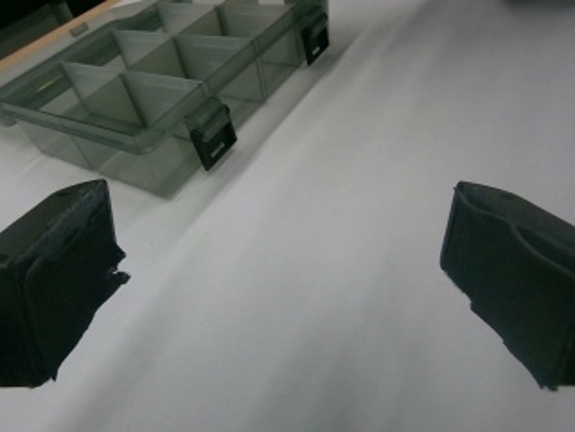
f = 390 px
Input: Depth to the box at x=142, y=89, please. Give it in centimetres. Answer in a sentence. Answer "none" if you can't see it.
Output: The box at x=142, y=89 sits 22.0 centimeters from the camera.
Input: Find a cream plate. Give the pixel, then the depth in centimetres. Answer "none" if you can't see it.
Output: none
